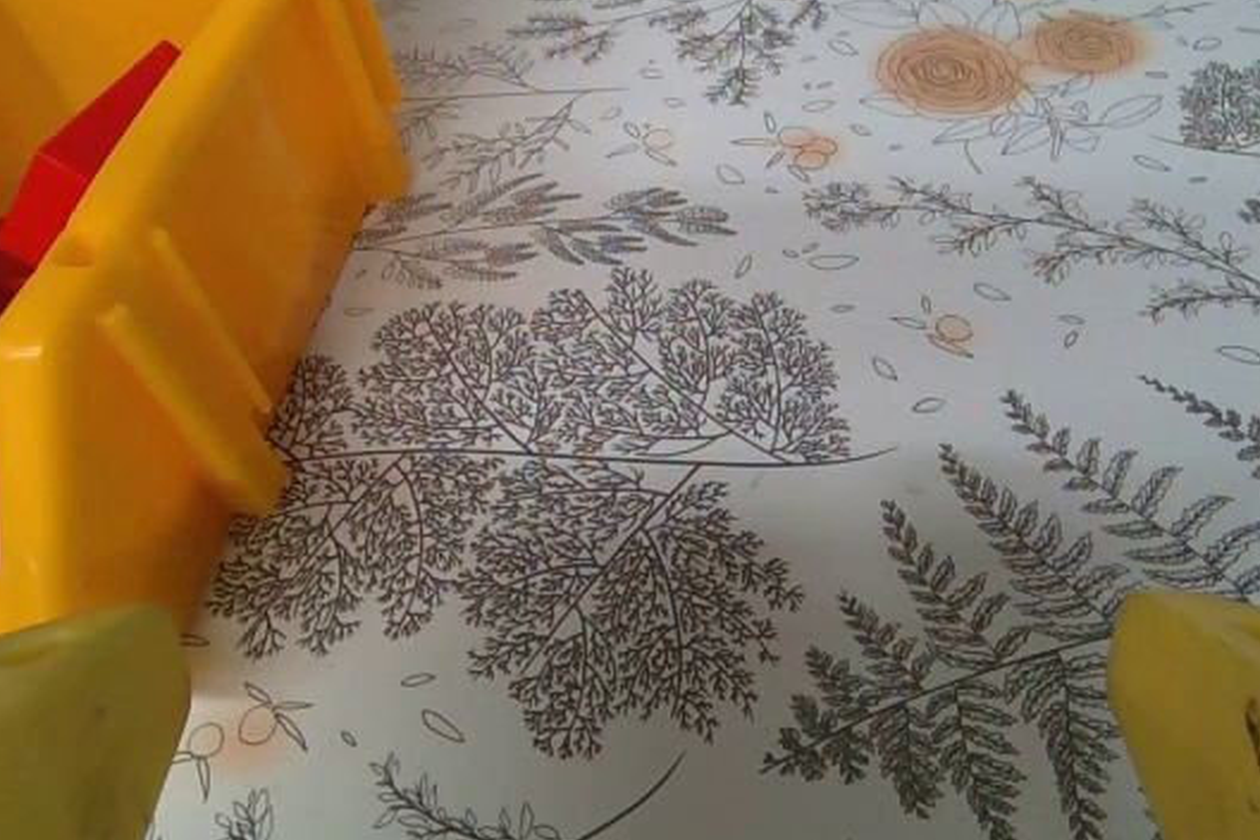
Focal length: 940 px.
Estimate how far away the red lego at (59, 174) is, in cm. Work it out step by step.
Real size: about 4.8 cm
Endpoints: (7, 254), (132, 67)
Apparent size = sqrt((132 - 7)^2 + (254 - 67)^2) = 225 px
Distance from the camera = focal length * real size / apparent size = 940 * 4.8 / 225 = 20.1 cm
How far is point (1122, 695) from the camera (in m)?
0.09
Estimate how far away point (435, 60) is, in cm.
28.6
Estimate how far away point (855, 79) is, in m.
0.27
